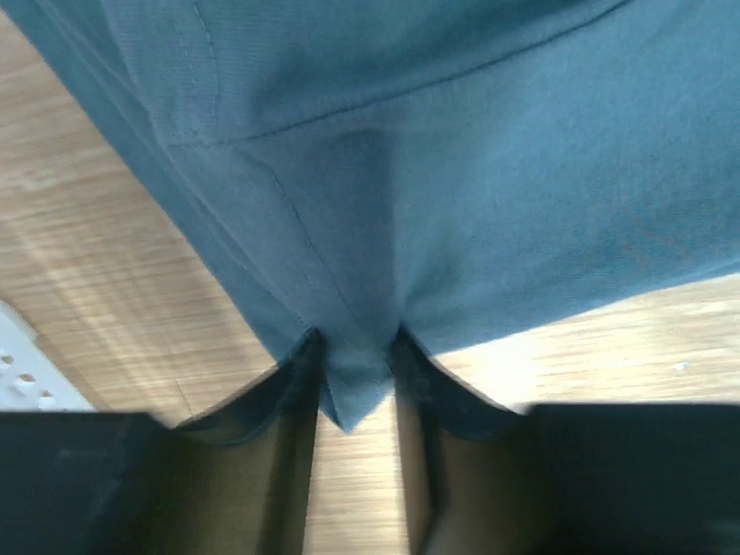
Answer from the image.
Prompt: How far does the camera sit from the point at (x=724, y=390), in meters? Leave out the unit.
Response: 0.160

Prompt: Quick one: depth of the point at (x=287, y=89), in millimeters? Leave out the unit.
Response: 98

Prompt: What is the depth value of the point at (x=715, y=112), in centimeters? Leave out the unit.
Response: 9.6

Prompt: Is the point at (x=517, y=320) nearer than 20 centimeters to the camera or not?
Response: yes

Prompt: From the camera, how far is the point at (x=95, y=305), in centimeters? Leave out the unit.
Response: 15.0

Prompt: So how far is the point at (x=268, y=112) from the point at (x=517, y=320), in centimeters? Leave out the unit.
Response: 8.9

